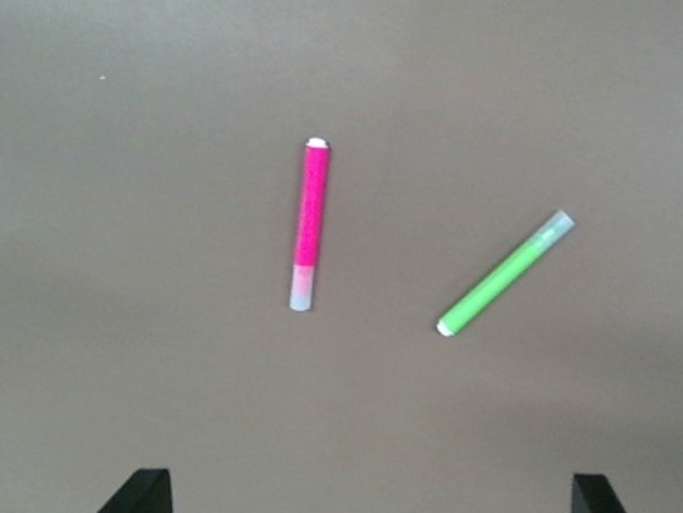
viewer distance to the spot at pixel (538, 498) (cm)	55
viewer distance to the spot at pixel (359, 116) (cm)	51
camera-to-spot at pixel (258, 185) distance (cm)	54
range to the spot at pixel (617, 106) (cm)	49
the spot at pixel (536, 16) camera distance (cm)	48
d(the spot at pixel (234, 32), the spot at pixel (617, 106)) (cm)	29
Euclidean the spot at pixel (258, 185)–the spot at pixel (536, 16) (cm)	24
